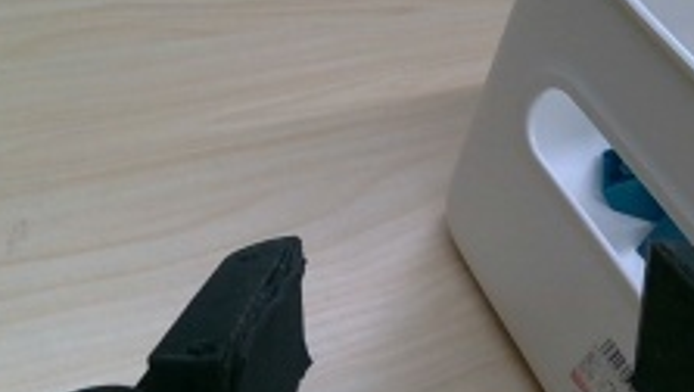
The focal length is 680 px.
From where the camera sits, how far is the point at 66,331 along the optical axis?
0.807 feet

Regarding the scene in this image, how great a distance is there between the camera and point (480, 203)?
0.256 m

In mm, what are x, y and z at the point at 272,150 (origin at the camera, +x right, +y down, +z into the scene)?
(-33, -20, 318)

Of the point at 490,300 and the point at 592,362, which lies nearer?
the point at 592,362

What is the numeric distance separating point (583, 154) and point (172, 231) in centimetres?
19.9

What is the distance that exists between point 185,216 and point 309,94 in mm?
97

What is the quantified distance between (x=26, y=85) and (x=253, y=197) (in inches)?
4.55

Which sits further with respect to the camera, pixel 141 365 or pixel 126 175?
pixel 126 175

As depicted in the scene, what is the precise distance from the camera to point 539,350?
9.40 inches

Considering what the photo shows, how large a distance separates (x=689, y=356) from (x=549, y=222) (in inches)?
5.87

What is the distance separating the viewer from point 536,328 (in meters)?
0.237

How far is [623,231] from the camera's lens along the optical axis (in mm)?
312

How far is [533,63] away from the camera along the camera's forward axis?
0.209 metres

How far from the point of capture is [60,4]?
361mm

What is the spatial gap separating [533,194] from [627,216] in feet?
0.407

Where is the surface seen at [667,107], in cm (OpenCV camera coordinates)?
(7.9, -2.2, 16.2)

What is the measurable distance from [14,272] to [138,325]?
50mm

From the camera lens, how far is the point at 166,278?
266 mm

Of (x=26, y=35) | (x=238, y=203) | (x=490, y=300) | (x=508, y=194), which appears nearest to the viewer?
(x=508, y=194)

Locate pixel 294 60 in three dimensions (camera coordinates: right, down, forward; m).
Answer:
(-0.026, -0.069, 0.361)

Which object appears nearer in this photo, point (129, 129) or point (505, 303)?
point (505, 303)

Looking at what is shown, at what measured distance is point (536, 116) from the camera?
0.217m

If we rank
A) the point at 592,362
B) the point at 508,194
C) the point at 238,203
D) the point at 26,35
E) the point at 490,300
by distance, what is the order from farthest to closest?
the point at 26,35 → the point at 238,203 → the point at 490,300 → the point at 508,194 → the point at 592,362
